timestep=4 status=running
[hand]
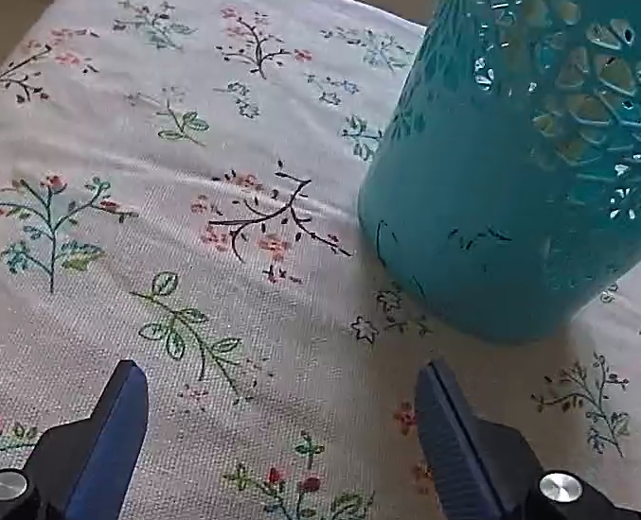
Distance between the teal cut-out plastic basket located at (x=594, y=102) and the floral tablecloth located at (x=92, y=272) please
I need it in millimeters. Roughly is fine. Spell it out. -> One hundred forty-three millimetres
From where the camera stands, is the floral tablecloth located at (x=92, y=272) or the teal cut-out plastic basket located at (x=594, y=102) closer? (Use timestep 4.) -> The teal cut-out plastic basket
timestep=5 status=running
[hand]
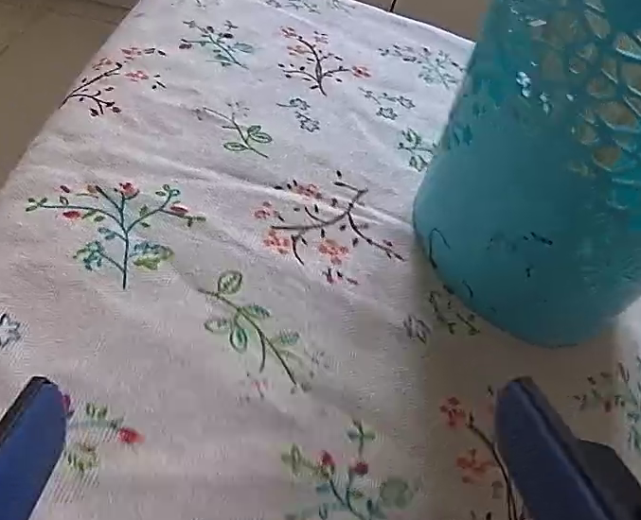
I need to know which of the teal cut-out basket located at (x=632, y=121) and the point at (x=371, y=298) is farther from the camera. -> The point at (x=371, y=298)
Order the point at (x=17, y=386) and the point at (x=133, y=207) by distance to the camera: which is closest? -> The point at (x=17, y=386)
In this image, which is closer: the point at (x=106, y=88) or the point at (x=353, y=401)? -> The point at (x=353, y=401)
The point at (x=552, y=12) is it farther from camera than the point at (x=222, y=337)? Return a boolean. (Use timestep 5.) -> False
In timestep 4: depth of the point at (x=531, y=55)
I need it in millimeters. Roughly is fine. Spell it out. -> One hundred thirty-six millimetres
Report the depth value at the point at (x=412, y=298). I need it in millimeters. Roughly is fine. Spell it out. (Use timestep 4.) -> Two hundred three millimetres
